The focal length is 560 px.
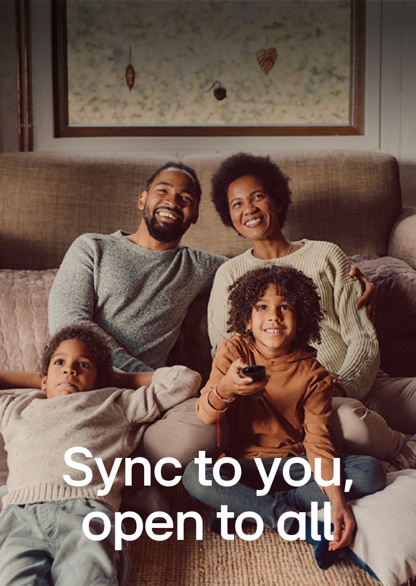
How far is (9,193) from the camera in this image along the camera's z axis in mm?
1742

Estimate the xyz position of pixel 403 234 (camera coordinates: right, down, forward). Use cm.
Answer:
(61, -18, 175)

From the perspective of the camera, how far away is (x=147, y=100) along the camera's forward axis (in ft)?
6.98

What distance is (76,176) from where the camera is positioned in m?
1.80

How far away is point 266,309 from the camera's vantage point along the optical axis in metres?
1.11

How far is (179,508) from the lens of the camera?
1148mm

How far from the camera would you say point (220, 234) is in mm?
1786

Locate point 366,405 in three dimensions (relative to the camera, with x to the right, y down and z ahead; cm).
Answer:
(38, 27, 135)

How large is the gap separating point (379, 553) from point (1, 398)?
2.51 ft

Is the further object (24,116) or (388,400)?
(24,116)

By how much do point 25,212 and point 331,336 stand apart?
3.29ft

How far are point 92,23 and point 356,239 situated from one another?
1.25 m

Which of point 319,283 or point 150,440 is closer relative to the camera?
point 150,440

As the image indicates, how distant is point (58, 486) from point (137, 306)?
0.55m

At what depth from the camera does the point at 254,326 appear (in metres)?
1.12

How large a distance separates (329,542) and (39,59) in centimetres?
192

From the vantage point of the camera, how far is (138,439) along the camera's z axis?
1132 mm

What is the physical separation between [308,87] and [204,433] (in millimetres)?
1532

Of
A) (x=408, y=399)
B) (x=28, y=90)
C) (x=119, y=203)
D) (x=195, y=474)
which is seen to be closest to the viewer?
(x=195, y=474)

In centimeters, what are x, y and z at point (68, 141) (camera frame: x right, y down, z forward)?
(-53, -57, 215)

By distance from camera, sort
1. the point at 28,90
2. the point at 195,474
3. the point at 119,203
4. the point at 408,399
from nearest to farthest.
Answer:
the point at 195,474 < the point at 408,399 < the point at 119,203 < the point at 28,90

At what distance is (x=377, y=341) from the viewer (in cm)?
138
